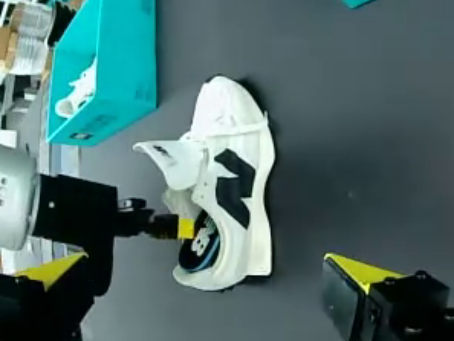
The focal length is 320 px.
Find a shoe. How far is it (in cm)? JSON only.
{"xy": [214, 170], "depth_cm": 38.9}
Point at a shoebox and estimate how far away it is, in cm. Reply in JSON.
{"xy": [110, 34], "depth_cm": 60.3}
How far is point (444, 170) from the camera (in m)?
0.256
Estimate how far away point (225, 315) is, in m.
0.453
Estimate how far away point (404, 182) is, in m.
0.288
